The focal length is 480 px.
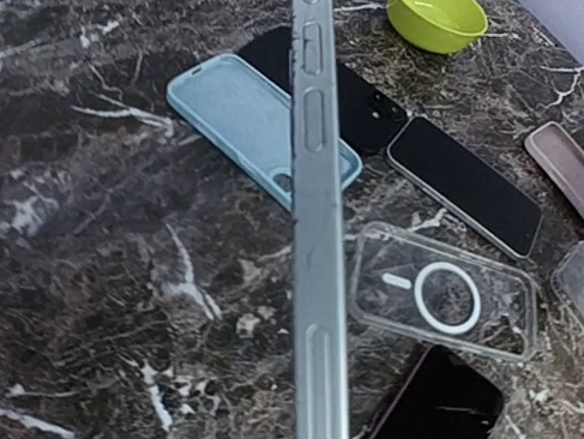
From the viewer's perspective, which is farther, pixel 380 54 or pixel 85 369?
pixel 380 54

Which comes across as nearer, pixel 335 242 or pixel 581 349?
pixel 335 242

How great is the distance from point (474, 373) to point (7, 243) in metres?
0.315

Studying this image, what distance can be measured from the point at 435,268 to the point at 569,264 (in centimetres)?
15.1

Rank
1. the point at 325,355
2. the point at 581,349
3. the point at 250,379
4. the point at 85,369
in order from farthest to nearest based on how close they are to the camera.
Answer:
the point at 581,349
the point at 250,379
the point at 85,369
the point at 325,355

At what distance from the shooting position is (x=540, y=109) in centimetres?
49.4

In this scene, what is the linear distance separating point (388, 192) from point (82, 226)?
224mm

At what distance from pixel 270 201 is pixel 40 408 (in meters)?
0.201

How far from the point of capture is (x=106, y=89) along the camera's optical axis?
348mm

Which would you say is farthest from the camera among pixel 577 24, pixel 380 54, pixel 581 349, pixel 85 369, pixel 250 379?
pixel 577 24

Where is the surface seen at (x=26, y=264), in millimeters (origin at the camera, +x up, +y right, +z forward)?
(-27, -164, 268)

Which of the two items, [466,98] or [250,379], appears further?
[466,98]

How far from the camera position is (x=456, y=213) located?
1.216 ft

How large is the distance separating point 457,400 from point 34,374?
0.849 ft

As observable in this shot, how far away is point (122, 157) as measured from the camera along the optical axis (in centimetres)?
32.2

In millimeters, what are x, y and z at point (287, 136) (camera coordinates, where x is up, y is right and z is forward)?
(63, -4, 362)

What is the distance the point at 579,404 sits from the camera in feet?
1.038

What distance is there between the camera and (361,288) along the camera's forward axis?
1.046 ft

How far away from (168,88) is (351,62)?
0.583ft

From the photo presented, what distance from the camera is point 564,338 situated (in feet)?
1.128

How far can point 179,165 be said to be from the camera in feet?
1.087

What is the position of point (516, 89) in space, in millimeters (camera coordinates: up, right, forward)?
(150, 255, 498)

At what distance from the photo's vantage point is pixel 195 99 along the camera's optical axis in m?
0.357
